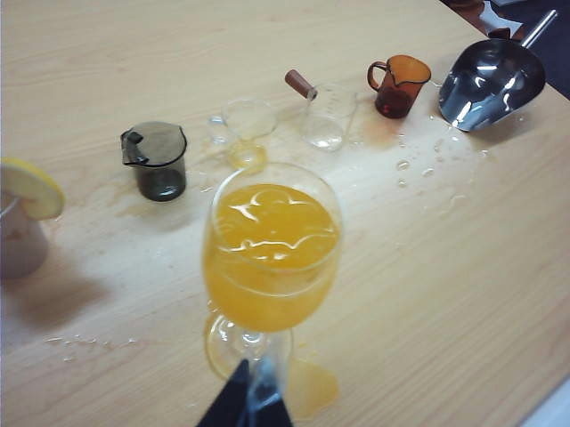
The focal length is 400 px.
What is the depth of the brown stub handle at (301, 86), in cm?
51.9
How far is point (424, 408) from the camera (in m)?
0.347
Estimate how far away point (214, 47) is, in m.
0.582
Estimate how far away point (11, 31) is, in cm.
53.7
